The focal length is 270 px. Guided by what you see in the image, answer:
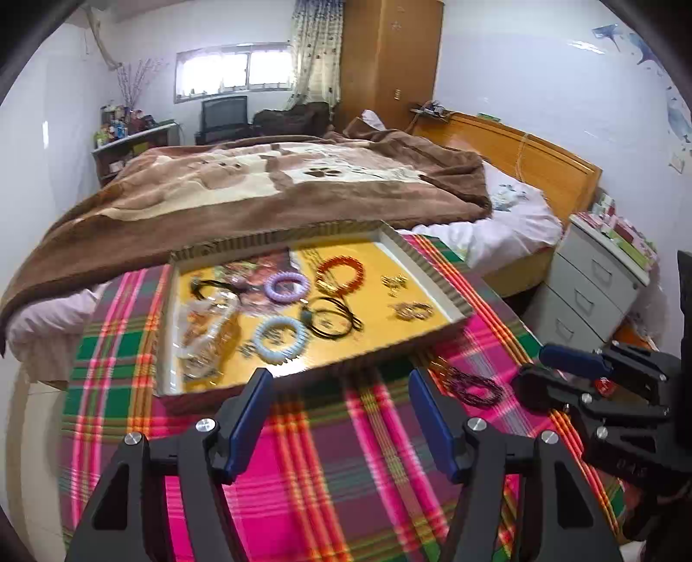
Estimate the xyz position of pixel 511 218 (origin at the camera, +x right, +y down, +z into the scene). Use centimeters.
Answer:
(61.2, -30.8, 79.0)

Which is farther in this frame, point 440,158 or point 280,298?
point 440,158

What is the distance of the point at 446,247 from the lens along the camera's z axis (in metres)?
0.452

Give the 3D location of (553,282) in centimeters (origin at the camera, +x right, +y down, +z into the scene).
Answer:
(83.1, -8.2, 80.9)

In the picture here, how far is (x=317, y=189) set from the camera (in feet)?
2.389

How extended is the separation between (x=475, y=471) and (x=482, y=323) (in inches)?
11.60

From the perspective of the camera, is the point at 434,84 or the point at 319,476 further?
the point at 434,84

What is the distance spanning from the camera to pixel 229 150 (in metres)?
1.173

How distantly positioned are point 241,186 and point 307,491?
790 mm

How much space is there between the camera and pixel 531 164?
103.1cm

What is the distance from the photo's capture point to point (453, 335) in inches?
11.17

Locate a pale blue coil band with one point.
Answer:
[280,337]

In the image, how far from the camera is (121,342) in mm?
230

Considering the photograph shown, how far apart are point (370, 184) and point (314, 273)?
61.0cm

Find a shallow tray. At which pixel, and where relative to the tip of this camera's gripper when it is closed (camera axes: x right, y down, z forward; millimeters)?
(421, 269), offset (108, -81, 221)

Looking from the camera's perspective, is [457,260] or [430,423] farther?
[457,260]

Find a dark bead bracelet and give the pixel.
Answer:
[473,384]

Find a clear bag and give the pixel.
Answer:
(207, 333)

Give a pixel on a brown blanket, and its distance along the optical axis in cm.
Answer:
[259, 182], 74.6 cm

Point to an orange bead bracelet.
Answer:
[341,273]

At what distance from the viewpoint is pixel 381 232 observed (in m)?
0.424

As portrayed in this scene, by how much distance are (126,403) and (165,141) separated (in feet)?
7.539

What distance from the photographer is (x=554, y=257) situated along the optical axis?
0.781 m
